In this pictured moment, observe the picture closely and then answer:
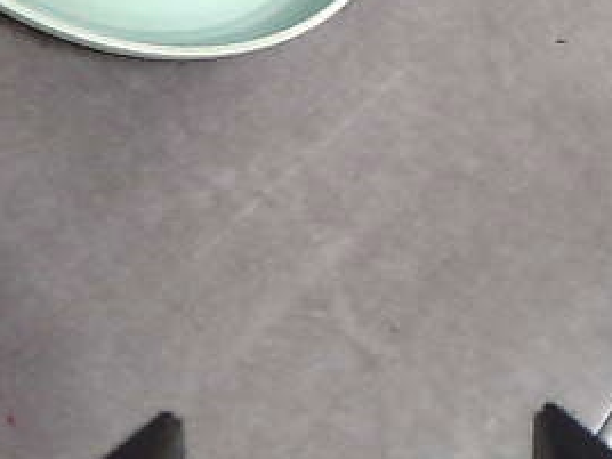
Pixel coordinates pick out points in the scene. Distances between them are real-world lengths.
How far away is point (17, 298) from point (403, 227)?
13.7cm

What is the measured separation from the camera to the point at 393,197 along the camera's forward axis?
0.38 metres

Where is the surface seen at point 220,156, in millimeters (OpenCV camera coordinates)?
(-29, -25, 357)

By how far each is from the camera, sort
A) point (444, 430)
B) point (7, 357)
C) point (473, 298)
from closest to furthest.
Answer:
point (7, 357)
point (444, 430)
point (473, 298)

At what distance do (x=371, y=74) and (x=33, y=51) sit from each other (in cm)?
12.6

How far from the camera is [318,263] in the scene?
0.36 metres

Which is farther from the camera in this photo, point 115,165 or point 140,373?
point 115,165

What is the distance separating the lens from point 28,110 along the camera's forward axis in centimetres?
33.5

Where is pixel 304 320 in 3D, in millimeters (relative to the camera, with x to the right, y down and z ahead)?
(0, 30, 347)

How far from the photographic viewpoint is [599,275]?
403mm

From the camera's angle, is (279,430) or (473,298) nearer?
(279,430)

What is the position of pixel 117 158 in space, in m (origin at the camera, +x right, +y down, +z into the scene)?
(-0.061, -0.023, 0.341)

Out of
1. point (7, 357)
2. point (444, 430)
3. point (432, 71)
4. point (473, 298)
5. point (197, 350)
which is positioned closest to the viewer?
point (7, 357)

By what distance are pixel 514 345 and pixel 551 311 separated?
0.02 meters

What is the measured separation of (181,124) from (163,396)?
94 mm

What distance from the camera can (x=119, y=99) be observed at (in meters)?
0.35

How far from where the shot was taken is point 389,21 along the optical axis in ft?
1.34

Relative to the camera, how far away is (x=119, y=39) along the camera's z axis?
0.33 m

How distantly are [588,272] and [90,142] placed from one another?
7.71 inches

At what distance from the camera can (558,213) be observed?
0.41 m

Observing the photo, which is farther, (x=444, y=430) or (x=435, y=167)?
(x=435, y=167)

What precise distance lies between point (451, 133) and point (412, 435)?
0.394 feet

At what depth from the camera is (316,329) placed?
347mm
